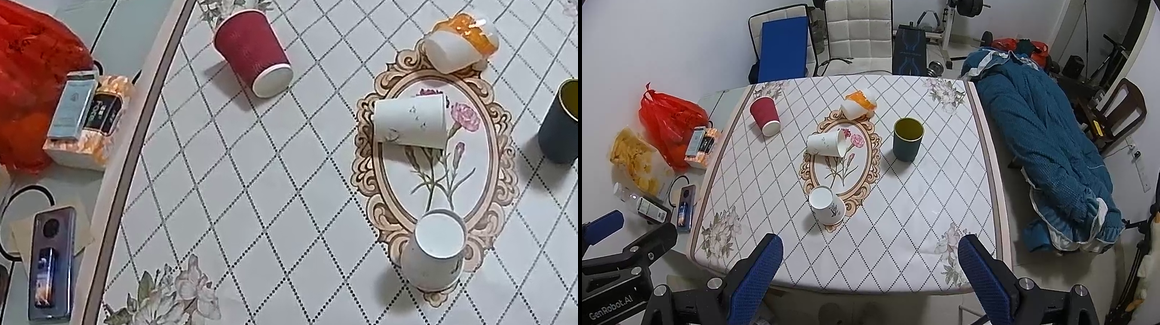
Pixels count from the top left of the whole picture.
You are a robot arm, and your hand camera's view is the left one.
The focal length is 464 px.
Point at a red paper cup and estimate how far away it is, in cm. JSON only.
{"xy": [252, 52], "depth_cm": 60.4}
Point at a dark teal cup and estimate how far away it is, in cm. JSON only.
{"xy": [574, 121], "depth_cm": 48.6}
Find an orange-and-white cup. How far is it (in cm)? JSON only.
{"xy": [461, 42], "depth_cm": 59.4}
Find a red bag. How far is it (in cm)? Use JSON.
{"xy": [1, 71], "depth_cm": 53.5}
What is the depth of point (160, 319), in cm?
52.6
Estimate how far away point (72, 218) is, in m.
0.585
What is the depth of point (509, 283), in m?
0.517
